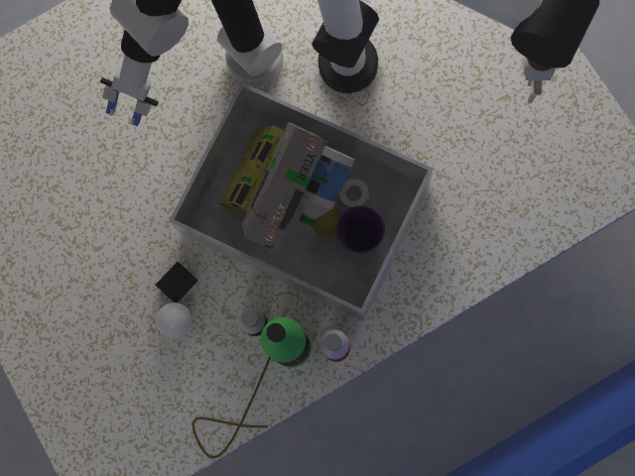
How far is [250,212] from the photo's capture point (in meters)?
1.769

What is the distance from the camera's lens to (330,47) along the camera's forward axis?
69.41 inches

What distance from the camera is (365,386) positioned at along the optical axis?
243.9cm

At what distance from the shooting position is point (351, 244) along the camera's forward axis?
1.889 meters

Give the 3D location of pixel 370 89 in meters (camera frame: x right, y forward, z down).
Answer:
(0.107, 1.955, -0.299)

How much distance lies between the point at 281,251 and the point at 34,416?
1.873ft

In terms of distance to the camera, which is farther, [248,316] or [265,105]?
[265,105]

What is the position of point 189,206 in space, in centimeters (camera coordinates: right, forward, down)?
(-24.6, 186.0, -6.0)

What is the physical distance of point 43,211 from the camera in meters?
1.947

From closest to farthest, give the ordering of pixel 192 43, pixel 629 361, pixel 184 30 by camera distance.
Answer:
pixel 184 30, pixel 192 43, pixel 629 361

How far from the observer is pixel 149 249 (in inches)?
75.54

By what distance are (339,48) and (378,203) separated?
0.326 m

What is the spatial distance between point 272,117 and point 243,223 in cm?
26.8

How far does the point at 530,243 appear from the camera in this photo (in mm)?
1875

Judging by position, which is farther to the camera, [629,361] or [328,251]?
[629,361]

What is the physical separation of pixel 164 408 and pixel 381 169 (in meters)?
0.627

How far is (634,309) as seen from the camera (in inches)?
95.89
